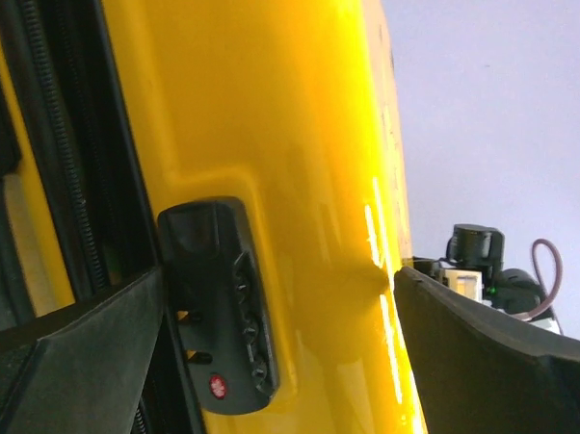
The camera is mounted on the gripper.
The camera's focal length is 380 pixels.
* **the spot at column 204, row 203 camera range:** 135 millimetres.
* **the spot at column 528, row 395 depth (from camera):** 66 millimetres.
* **range offset the spot at column 443, row 174 behind the spot at column 221, row 397:** 663 millimetres.
* **the spot at column 440, row 177 depth:** 812 millimetres.
* **nearest to cam (the spot at column 322, row 114|the spot at column 504, row 4):** The spot at column 322, row 114.
